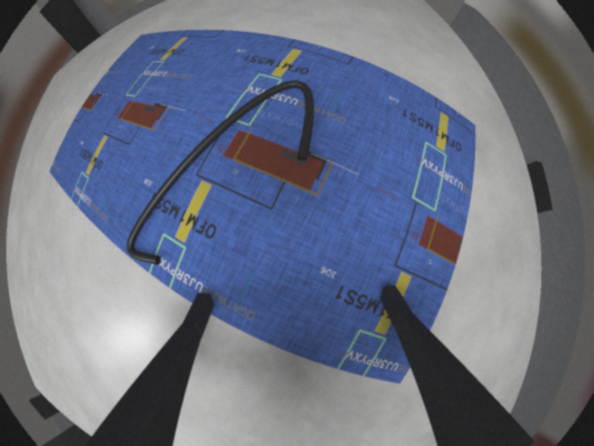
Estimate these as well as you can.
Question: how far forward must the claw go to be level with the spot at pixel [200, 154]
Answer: Looks like 5.2 cm.

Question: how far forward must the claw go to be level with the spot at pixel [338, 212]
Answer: Looks like 2.9 cm.

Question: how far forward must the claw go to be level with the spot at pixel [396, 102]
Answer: Looks like 7.4 cm.

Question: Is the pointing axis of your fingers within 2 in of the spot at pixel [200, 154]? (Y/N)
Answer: N

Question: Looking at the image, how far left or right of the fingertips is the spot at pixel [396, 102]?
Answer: Estimate: 8.6 cm right.

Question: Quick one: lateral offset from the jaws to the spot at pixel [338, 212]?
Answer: Around 2.7 cm right.

